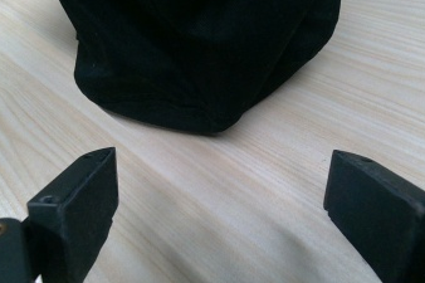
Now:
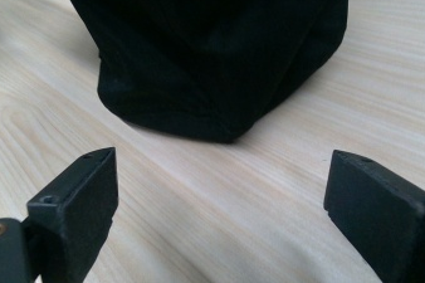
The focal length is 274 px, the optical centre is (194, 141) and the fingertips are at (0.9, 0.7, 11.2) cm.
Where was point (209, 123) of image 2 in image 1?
[194, 114]
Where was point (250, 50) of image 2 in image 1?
[240, 38]
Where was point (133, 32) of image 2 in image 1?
[112, 11]
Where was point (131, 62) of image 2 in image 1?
[110, 45]
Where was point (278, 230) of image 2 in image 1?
[264, 228]
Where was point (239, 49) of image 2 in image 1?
[228, 36]
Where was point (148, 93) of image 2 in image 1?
[129, 80]
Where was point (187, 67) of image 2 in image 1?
[172, 53]
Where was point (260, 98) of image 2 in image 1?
[248, 90]
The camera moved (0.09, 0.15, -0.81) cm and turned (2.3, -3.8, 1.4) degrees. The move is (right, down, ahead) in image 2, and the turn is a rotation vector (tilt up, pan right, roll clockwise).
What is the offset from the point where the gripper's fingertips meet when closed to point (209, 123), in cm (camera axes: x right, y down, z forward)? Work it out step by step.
Same point in image 1: (194, 114)
Lens distortion: small
Without the rotation = (194, 114) rotated by (-2.3, 3.8, -1.4) degrees = (212, 125)
Shift in x = 212 - 209 = 3 px, too small to triangulate
Depth by eye: about 15.5 cm
Right of the camera = (x - centre x) * depth / focal length = (209 - 194) * 15.5 / 274 = 0.8 cm
Down from the camera = (y - centre y) * depth / focal length = (123 - 141) * 15.5 / 274 = -1.0 cm
From the fingertips = (right, down, depth) - fingertips = (0.8, -1.0, 15.5) - (0.9, 0.7, 11.2) = (-0.1, -1.7, 4.3) cm
Between the fingers? no
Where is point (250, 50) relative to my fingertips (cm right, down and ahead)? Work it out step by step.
Same point in image 1: (240, 38)
Lens distortion: small
Without the rotation = (240, 38) rotated by (-2.3, 3.8, -1.4) degrees = (256, 48)
Shift in x = 256 - 250 = 6 px, too small to triangulate
Depth by eye: about 12.3 cm
Right of the camera = (x - centre x) * depth / focal length = (250 - 194) * 12.3 / 274 = 2.5 cm
Down from the camera = (y - centre y) * depth / focal length = (50 - 141) * 12.3 / 274 = -4.1 cm
From the fingertips = (right, down, depth) - fingertips = (2.5, -4.1, 12.3) - (0.9, 0.7, 11.2) = (1.6, -4.8, 1.1) cm
Between the fingers? no
